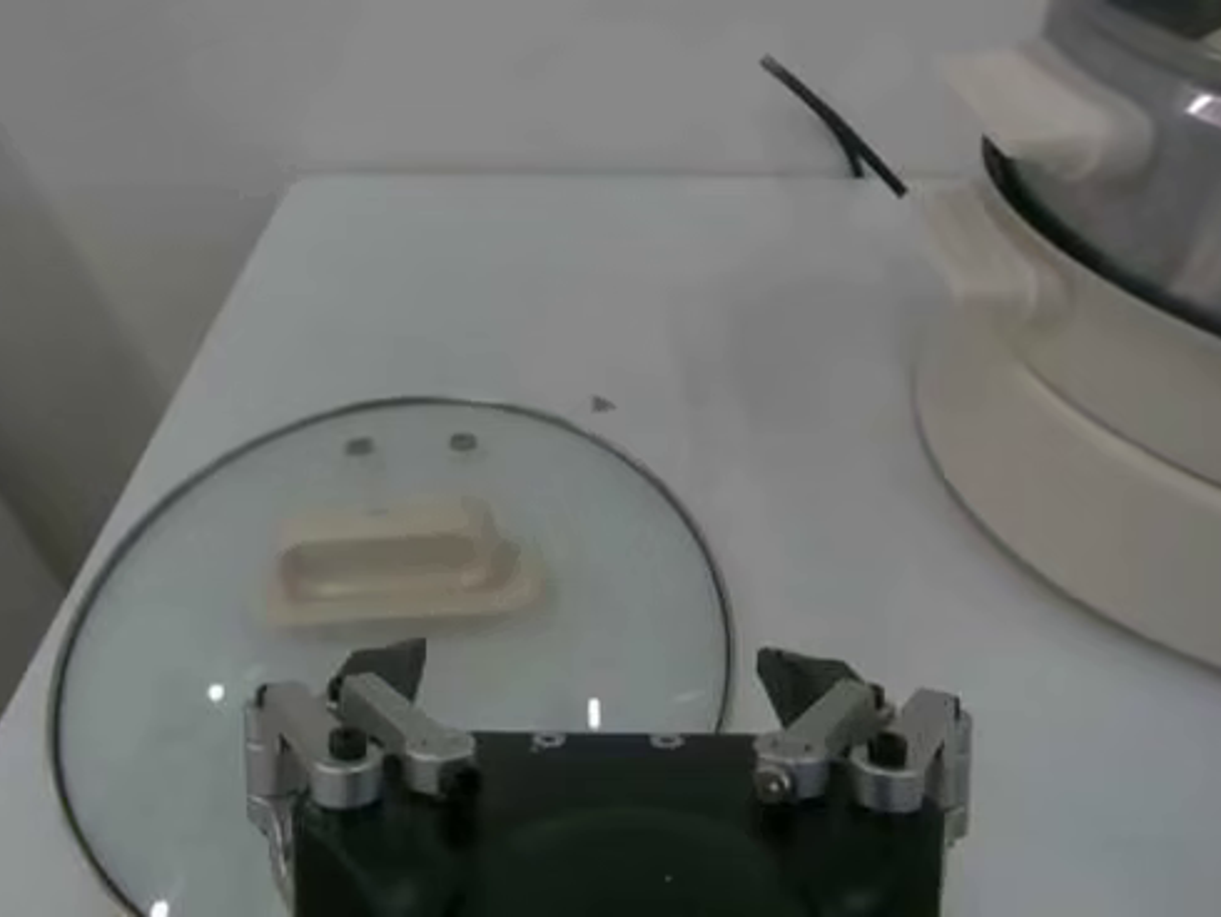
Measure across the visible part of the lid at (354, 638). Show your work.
Physical size ~ 28.6 cm
Edge pixels: (53, 766), (676, 503)
Size in pixels = sqrt((676 - 53)**2 + (766 - 503)**2) = 676 px
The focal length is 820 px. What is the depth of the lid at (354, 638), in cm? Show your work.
Depth = focal length * physical size / size in pixels = 820 * 28.6 / 676 = 34.7 cm
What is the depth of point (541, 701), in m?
0.33
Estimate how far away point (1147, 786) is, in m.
0.31
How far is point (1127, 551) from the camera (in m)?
0.33
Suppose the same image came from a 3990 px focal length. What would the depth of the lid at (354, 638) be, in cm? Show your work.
Depth = focal length * physical size / size in pixels = 3990 * 28.6 / 676 = 168.8 cm
